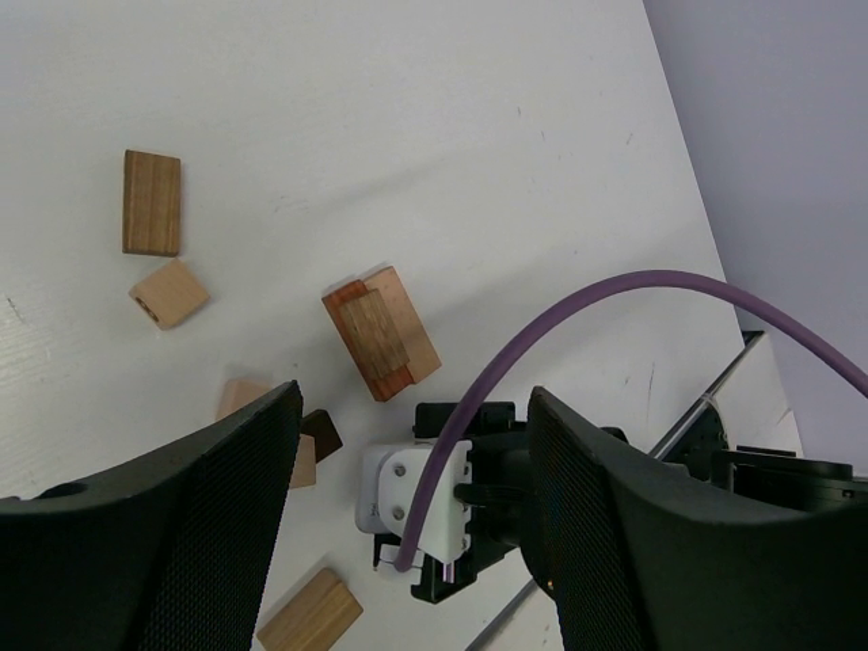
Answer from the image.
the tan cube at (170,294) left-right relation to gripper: left
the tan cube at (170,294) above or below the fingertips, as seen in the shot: above
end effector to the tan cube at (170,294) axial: 12.5 cm
